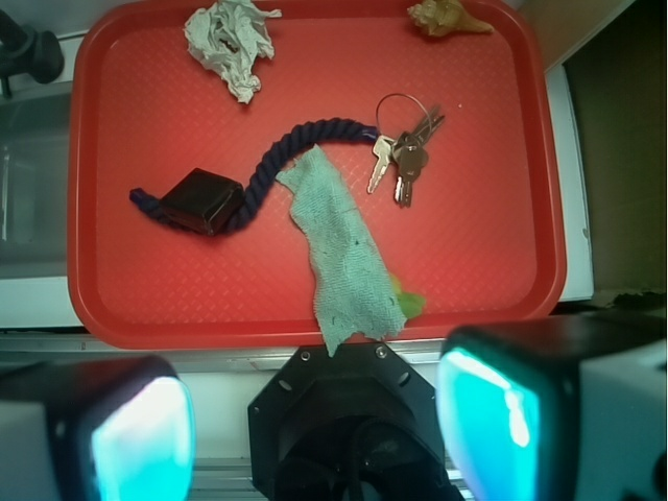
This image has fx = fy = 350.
Can you see a white paper? Yes or no? Yes
What's the range from the camera to the teal cloth in cm? 24.8
I'm wondering how far the red tray located at (x=491, y=251) is from point (x=332, y=204). Use cm. 14.5
Need depth of the tan shell from the camera. Use cm. 27.9
